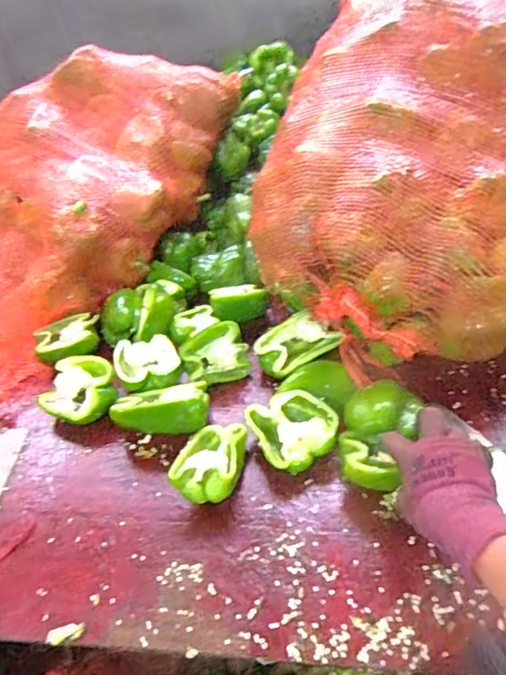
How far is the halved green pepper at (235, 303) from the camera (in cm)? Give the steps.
Edge pixels: (211, 307), (269, 298)
True size ≈ 9.3 cm
Size in pixels = √((269 − 211)² + (307 − 298)²) = 59 px
Focal length ≈ 520 px
Distance = focal length × true size ÷ size in pixels = 520 × 9.3 ÷ 59 = 82.0 cm
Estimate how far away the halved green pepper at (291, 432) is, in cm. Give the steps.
Edge pixels: (261, 451), (334, 410)
True size ≈ 10.0 cm
Size in pixels = √((334 − 261)² + (451 − 410)²) = 84 px
Distance = focal length × true size ÷ size in pixels = 520 × 10.0 ÷ 84 = 61.9 cm
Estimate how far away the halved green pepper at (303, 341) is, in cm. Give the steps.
Edge pixels: (265, 374), (339, 331)
True size ≈ 12.1 cm
Size in pixels = √((339 − 265)² + (374 − 331)²) = 86 px
Distance = focal length × true size ÷ size in pixels = 520 × 12.1 ÷ 86 = 73.2 cm
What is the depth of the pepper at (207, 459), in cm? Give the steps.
Edge pixels: (209, 425), (209, 503)
True size ≈ 9.0 cm
Size in pixels = 503 − 425 = 78 px
Distance = focal length × true size ÷ size in pixels = 520 × 9.0 ÷ 78 = 60.0 cm
